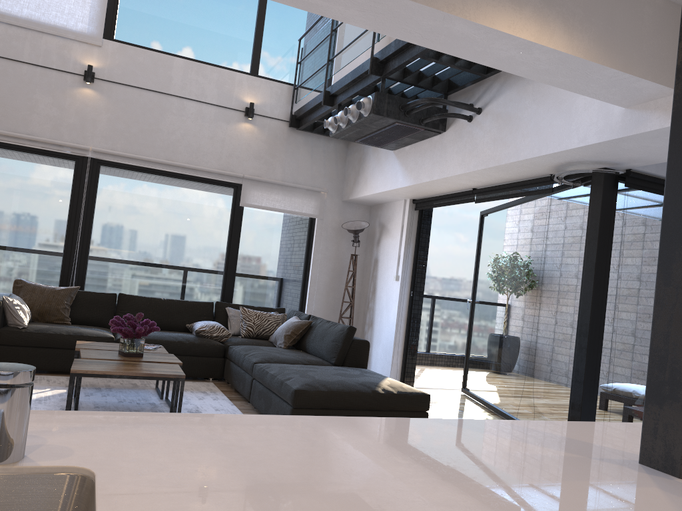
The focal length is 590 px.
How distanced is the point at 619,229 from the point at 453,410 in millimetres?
2166

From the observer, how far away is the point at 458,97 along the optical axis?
5.09 metres

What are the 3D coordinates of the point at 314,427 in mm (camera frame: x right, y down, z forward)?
(-57, 342, 1238)

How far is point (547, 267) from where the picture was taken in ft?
16.2

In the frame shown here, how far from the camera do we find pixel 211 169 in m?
6.59

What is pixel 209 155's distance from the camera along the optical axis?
261 inches

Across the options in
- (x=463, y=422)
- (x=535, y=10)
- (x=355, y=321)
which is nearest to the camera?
(x=463, y=422)

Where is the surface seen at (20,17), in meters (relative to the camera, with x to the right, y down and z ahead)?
(-3.18, -2.46, 5.88)

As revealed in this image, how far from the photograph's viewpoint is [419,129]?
5.19 m

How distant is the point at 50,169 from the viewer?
608 cm

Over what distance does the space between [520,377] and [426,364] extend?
3.77 meters

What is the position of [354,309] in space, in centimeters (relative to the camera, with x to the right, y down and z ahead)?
(17, 56, 734)

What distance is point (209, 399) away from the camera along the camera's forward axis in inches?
183

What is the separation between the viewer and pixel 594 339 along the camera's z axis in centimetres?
413

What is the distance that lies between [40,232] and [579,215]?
202 inches

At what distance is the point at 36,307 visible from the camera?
5317 mm

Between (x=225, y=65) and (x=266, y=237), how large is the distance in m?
2.02

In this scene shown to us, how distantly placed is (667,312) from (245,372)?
3.95 m

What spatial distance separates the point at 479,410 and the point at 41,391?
3.81 meters

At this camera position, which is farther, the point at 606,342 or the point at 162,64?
the point at 162,64

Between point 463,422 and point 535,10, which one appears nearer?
point 463,422

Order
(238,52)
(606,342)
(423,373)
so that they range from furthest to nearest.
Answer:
(423,373) → (238,52) → (606,342)

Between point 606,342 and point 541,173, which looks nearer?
point 606,342
